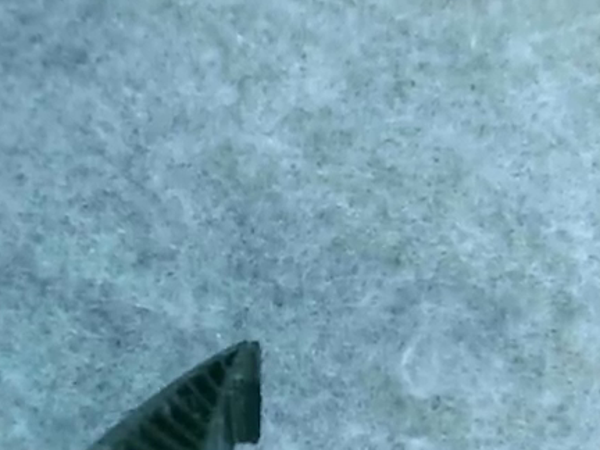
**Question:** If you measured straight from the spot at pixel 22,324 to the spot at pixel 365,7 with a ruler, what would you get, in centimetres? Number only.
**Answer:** 10.9

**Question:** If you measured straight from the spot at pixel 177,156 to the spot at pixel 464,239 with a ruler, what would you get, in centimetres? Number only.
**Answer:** 6.9

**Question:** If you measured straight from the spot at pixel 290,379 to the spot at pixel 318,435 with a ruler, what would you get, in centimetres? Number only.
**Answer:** 1.3

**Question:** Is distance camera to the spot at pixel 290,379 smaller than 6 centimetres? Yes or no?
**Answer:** No

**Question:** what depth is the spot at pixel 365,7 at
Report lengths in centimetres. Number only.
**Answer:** 15.7

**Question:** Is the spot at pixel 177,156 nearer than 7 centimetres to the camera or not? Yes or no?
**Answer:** No

